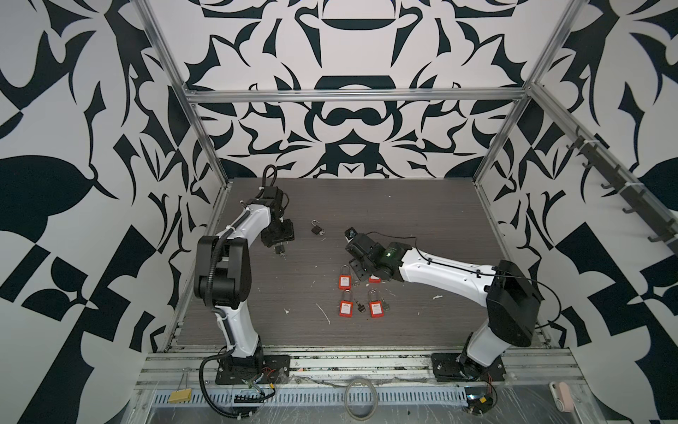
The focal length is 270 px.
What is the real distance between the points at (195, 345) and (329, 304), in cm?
42.0
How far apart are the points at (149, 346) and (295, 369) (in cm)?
44.1
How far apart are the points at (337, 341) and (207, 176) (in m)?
0.85
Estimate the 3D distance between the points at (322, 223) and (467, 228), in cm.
58.8
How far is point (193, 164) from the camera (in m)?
1.05
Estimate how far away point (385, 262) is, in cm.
59.9
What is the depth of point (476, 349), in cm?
61.6
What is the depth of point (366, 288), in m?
0.91
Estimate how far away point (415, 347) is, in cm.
80.5
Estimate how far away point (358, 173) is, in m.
1.27
